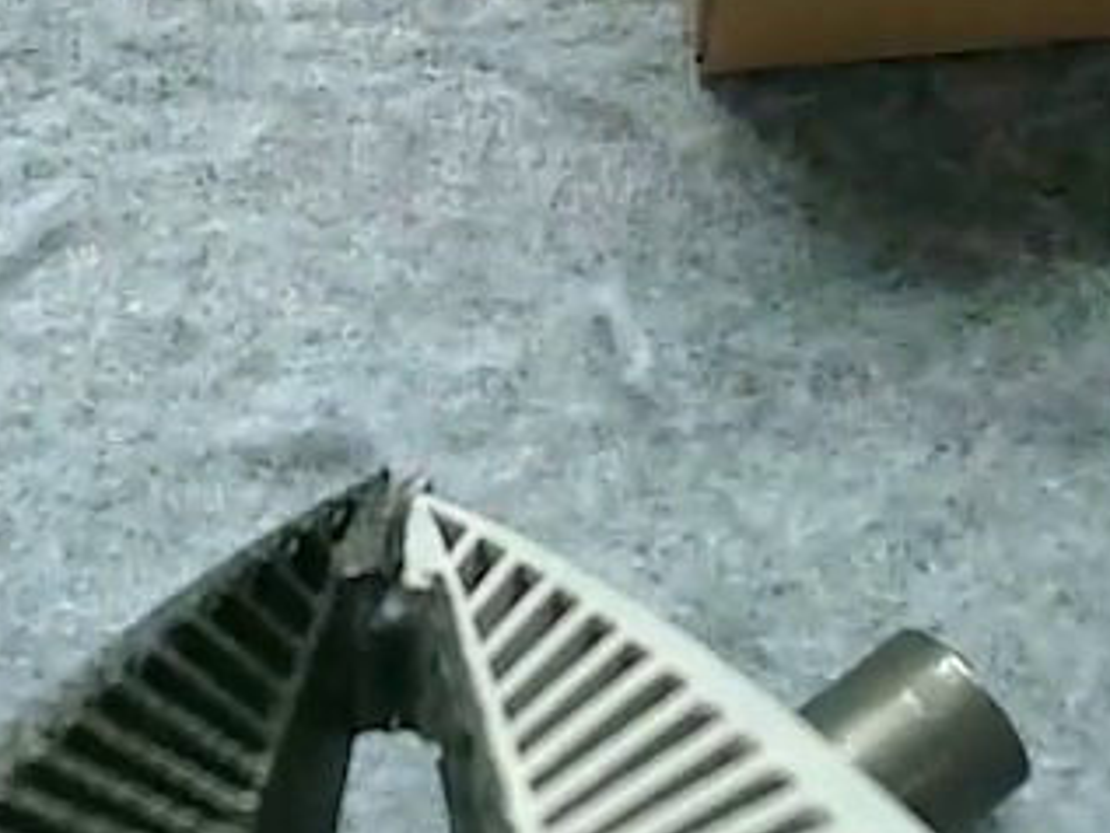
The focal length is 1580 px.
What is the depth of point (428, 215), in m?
0.188
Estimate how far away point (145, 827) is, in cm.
9.3
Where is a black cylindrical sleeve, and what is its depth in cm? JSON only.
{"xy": [926, 726], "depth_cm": 14.6}
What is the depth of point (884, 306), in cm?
17.9
